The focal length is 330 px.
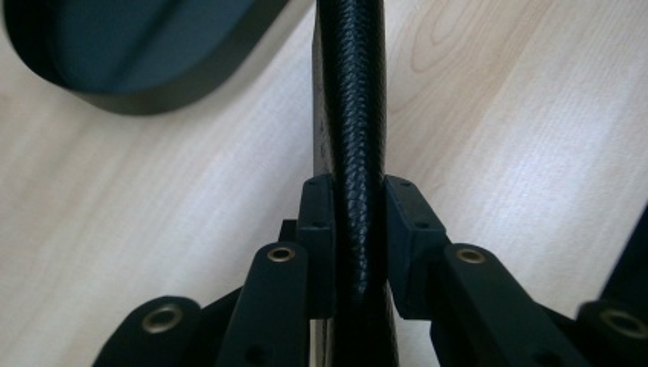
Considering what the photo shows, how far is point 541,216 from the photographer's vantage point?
0.175m

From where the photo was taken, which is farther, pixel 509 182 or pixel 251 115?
pixel 251 115

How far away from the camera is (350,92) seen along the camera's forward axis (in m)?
0.099

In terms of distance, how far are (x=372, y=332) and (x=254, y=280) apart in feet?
0.130

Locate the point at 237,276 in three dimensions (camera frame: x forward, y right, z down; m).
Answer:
(0.183, -0.048, 0.051)

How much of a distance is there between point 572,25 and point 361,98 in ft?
0.581

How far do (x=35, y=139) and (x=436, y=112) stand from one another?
0.250m

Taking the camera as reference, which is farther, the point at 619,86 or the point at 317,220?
the point at 619,86

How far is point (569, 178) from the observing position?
17.7 centimetres

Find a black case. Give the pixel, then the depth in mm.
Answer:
[353,115], 98 mm

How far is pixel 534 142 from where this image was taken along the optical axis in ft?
0.598

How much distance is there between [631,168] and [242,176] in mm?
212

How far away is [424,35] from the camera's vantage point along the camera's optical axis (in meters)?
0.200

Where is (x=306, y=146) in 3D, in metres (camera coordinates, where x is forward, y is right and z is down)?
(0.193, -0.010, -0.022)

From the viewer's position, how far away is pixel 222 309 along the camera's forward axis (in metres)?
0.066

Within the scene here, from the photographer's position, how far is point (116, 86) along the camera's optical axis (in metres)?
0.211

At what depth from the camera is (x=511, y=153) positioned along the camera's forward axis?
0.182 meters

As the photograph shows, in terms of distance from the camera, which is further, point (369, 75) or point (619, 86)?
point (619, 86)
